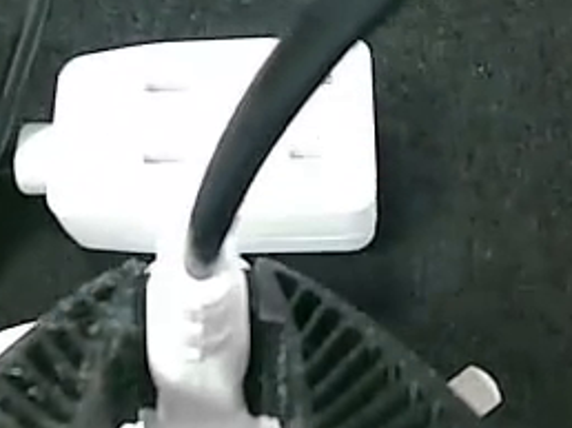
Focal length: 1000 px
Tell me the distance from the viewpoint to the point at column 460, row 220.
0.159 metres
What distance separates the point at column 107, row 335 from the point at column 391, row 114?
0.068 metres
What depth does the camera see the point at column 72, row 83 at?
0.147 metres
